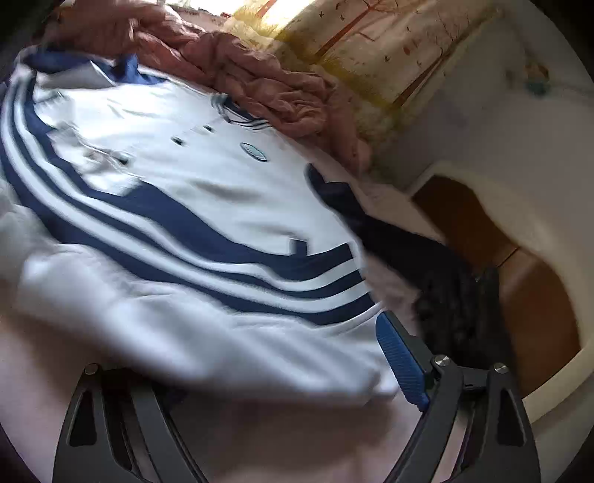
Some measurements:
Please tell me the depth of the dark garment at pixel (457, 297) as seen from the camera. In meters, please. The camera is 0.279 meters from the dark garment at pixel (457, 297).
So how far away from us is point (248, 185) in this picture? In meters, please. Its depth is about 0.276 meters.
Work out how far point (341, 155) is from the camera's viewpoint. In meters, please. Point (341, 155) sits about 0.884 meters away.
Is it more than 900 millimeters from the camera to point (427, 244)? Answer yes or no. No
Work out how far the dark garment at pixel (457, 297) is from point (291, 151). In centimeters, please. Estimated: 49.3 centimeters.
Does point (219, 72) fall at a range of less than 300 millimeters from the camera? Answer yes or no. No
